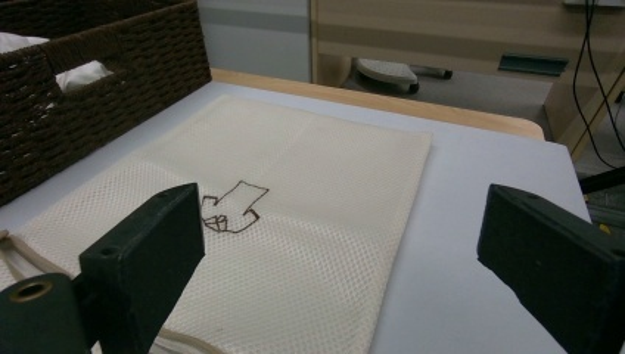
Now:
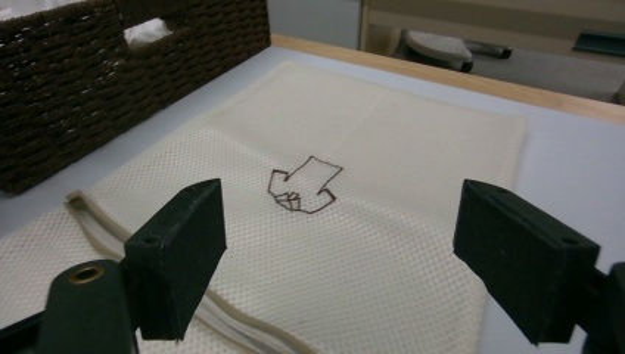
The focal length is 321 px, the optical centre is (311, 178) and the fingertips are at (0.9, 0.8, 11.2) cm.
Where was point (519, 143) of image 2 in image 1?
[426, 156]
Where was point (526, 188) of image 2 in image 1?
[429, 196]
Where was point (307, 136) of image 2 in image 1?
[238, 162]
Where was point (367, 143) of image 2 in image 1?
[293, 165]
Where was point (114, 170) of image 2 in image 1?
[46, 208]
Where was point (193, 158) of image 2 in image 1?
[128, 191]
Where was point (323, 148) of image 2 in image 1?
[252, 172]
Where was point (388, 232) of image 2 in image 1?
[304, 243]
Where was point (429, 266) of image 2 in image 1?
[339, 271]
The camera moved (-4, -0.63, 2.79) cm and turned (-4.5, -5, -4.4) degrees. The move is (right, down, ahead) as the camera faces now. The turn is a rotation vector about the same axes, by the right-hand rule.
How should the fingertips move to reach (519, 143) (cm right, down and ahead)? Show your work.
Same point in image 1: (426, 156)
Lens distortion: small
With the camera's turn undone = (426, 156) rotated by (4.5, 5, 4.4) degrees = (462, 140)
Disparity in x = 462 - 519 = -57 px
Pixels from centre = 462 - 311 = 151 px
Depth = (focal length * move right - pixels from centre * move ahead) / disparity = (321 * (-4) - 151 * 2.79) / (-57) = (-1284 - 421.29) / (-57) = -1705.29 / (-57) = 29.9 cm
Right of the camera: about 19.6 cm
Down from the camera: about -3.2 cm
From the fingertips = (right, down, depth) - fingertips = (19.6, -3.2, 29.9) - (0.9, 0.8, 11.2) = (18.7, -4.0, 18.7) cm
Would the fingertips close on that exact spot? no
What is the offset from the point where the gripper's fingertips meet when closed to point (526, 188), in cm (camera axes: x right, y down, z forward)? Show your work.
Same point in image 1: (429, 196)
Lens distortion: small
With the camera's turn undone = (429, 196) rotated by (4.5, 5, 4.4) degrees = (461, 181)
Disparity in x = 461 - 526 = -65 px
Pixels from centre = 461 - 311 = 150 px
Depth = (focal length * move right - pixels from centre * move ahead) / disparity = (321 * (-4) - 150 * 2.79) / (-65) = (-1284 - 418.5) / (-65) = -1702.5 / (-65) = 26.2 cm
Right of the camera: about 17.8 cm
Down from the camera: about 0.8 cm
From the fingertips = (right, down, depth) - fingertips = (17.8, 0.8, 26.2) - (0.9, 0.8, 11.2) = (16.9, 0.0, 15.0) cm
Would the fingertips close on that exact spot? no
